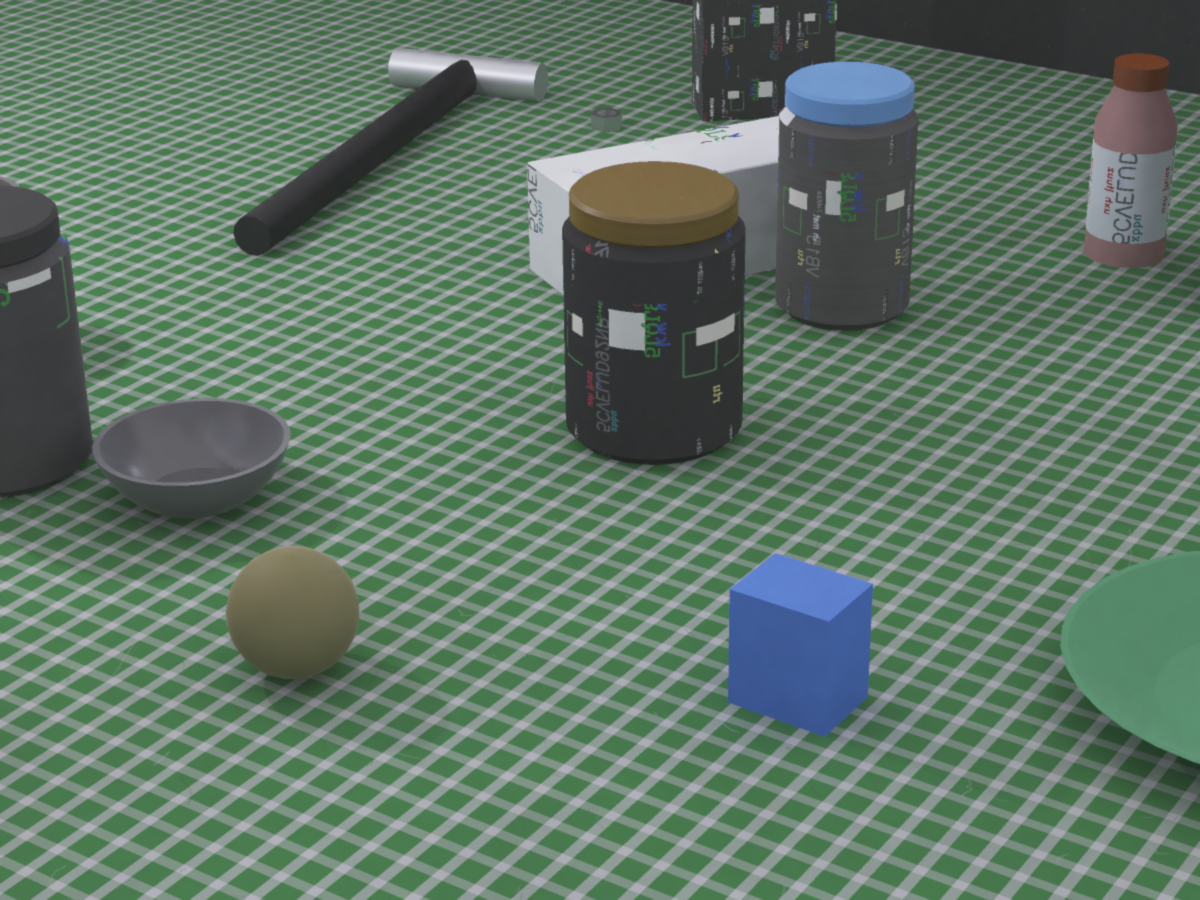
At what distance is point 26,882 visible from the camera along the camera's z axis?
2.913 feet

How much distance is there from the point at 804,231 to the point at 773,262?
99mm

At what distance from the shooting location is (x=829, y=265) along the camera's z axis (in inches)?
51.24

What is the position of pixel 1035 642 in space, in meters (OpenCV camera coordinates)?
(0.186, 0.082, 1.030)

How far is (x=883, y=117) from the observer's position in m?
1.269

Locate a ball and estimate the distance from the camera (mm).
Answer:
(292, 612), 978 mm

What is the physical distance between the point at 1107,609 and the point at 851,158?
1.140 ft

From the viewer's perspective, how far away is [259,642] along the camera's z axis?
98.2 cm

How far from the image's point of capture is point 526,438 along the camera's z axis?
121.0 centimetres

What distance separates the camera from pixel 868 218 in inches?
50.74

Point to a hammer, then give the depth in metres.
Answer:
[388, 134], 1.559 metres

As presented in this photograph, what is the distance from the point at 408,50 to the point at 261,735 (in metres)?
0.827

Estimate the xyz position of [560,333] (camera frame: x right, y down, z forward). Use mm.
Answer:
(-22, -64, 1325)

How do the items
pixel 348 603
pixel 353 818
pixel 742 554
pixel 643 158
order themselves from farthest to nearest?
pixel 643 158 → pixel 742 554 → pixel 348 603 → pixel 353 818

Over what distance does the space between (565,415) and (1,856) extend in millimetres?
425

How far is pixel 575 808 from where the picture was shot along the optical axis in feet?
3.036

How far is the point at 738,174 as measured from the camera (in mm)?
1363

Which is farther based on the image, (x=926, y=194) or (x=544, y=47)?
(x=544, y=47)

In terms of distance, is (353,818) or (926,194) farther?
(926,194)
